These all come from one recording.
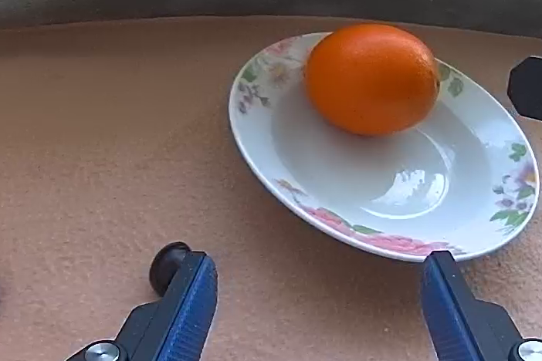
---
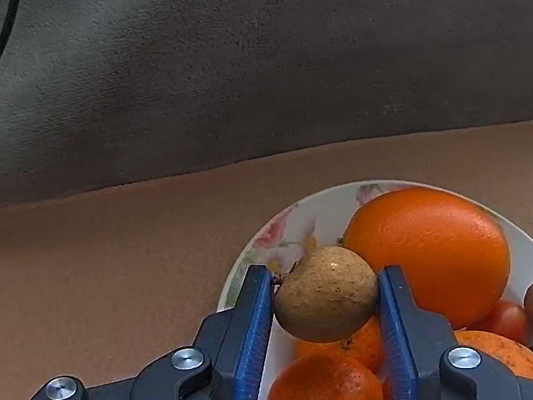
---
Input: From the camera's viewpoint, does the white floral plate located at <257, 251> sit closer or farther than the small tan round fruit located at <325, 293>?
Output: farther
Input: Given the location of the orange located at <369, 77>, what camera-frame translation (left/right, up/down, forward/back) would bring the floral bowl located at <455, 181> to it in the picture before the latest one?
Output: left by 53 mm / up by 59 mm / back by 16 mm
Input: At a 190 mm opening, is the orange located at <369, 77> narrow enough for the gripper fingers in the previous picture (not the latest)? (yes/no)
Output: yes
